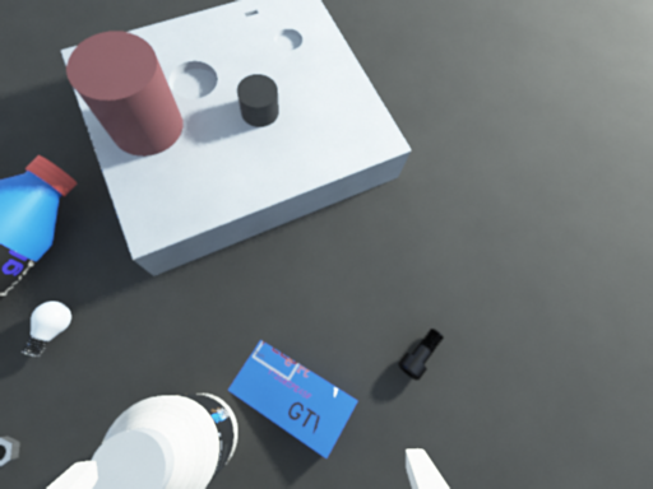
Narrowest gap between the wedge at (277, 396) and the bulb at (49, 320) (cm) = 12.2
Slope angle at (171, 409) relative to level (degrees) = 60
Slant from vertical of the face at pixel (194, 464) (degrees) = 30
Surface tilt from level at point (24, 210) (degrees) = 53
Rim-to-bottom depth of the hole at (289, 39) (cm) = 0.6
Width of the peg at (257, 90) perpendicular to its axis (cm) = 3.0
